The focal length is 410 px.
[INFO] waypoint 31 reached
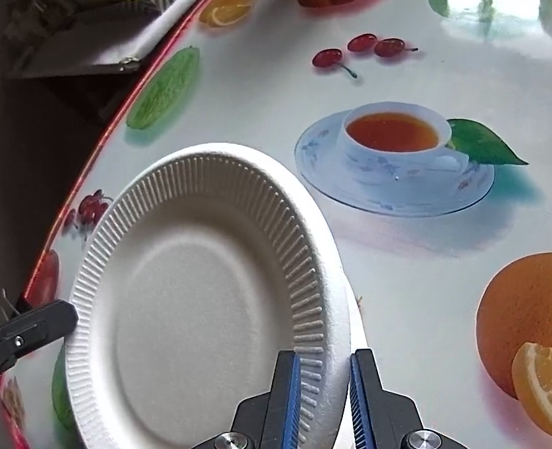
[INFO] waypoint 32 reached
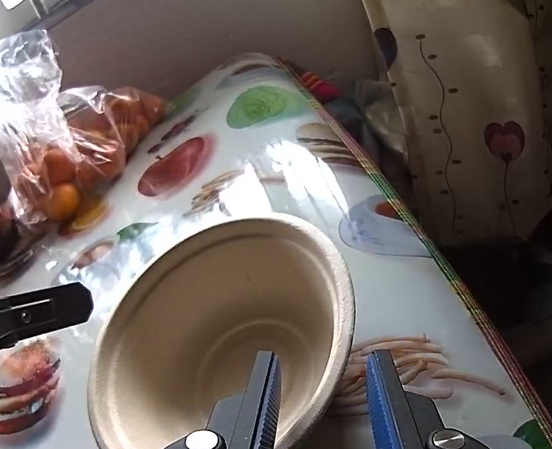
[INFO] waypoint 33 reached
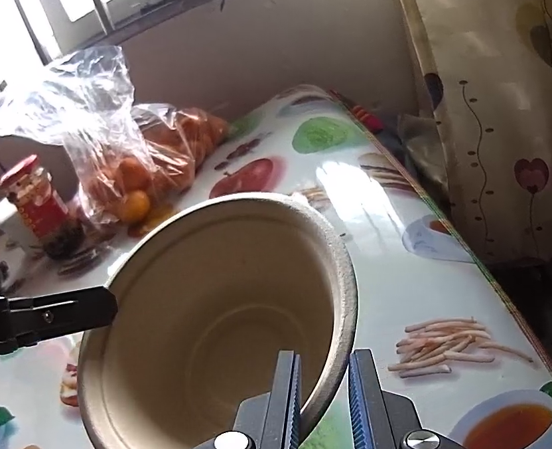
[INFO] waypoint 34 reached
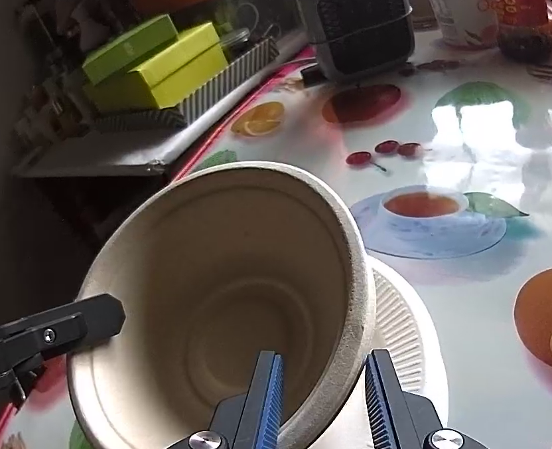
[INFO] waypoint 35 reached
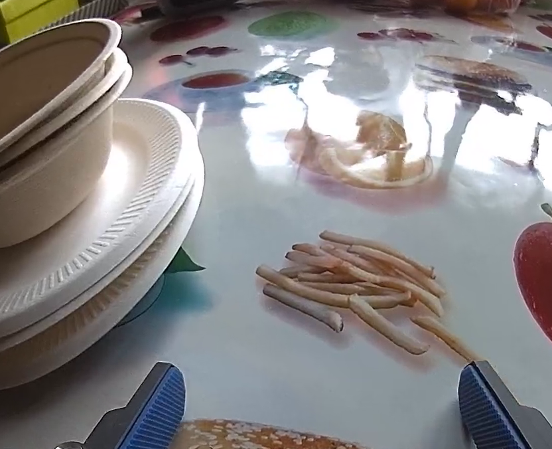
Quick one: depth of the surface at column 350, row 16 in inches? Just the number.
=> 14.9
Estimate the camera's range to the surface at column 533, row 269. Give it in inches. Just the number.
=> 5.4
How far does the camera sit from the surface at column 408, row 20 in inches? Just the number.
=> 14.3
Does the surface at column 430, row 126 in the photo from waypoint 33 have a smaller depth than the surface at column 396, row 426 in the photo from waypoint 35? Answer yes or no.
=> no
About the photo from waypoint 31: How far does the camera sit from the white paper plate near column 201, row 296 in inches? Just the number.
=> 6.8
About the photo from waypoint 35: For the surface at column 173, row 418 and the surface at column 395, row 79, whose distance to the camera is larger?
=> surface at column 395, row 79
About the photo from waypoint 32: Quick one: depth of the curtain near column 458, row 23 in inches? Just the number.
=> 12.4
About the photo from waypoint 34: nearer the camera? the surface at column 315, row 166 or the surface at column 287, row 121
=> surface at column 315, row 166
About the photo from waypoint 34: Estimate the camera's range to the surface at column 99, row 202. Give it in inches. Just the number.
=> 39.4
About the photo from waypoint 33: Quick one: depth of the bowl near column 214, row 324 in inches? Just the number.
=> 7.9
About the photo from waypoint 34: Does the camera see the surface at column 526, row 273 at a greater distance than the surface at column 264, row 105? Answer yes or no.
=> no
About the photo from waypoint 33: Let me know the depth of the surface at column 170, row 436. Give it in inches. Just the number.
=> 6.1
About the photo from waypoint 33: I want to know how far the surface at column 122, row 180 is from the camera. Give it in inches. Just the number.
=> 18.6
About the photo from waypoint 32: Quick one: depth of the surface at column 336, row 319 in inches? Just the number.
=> 5.3
